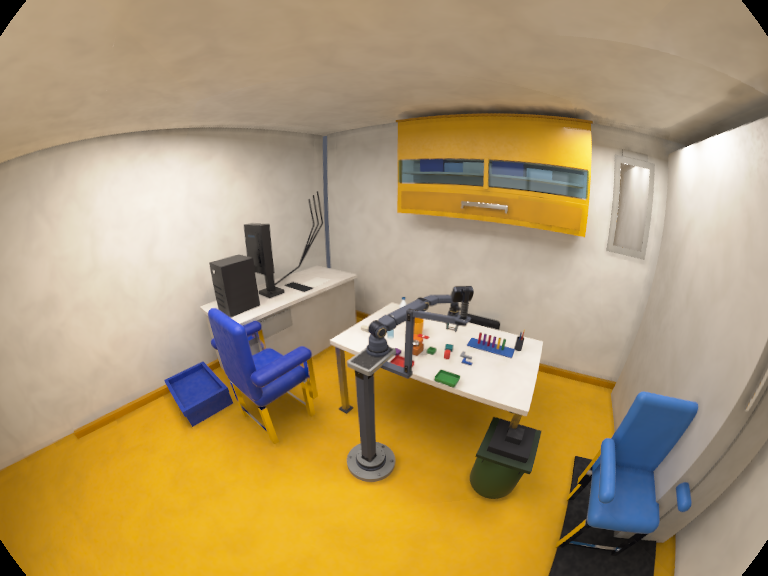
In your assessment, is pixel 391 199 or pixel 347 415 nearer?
pixel 347 415

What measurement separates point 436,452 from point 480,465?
50.6 centimetres

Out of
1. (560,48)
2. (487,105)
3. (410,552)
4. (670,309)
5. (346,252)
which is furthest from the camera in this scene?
(346,252)

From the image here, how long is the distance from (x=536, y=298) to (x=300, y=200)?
3.195 m

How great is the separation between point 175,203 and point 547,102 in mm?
3534

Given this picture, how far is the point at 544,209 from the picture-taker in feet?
6.669

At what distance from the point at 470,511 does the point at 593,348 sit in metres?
2.137

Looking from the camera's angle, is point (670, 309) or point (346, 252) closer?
point (670, 309)

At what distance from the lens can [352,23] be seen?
0.851 metres

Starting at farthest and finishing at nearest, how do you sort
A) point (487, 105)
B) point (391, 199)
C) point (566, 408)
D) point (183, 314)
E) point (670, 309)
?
point (391, 199)
point (183, 314)
point (566, 408)
point (487, 105)
point (670, 309)

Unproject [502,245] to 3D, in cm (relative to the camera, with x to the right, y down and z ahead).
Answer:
(123.8, -44.4, 268.9)

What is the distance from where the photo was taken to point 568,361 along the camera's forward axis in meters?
2.559

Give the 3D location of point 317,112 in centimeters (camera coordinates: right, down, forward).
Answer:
(-67.6, -178.5, 236.9)

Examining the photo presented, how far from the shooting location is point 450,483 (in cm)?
159.2

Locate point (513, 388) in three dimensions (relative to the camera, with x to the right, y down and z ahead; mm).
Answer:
(795, 617, 1496)

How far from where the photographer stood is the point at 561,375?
2596 millimetres

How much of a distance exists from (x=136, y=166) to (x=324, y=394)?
2.933 metres

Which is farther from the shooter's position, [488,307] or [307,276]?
[307,276]

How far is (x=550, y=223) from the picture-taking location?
2.038 meters

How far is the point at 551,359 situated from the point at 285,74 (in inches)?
142.88

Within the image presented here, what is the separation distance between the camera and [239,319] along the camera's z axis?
7.276 feet

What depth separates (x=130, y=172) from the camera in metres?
1.655

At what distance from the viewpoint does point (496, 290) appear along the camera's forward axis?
286.8cm
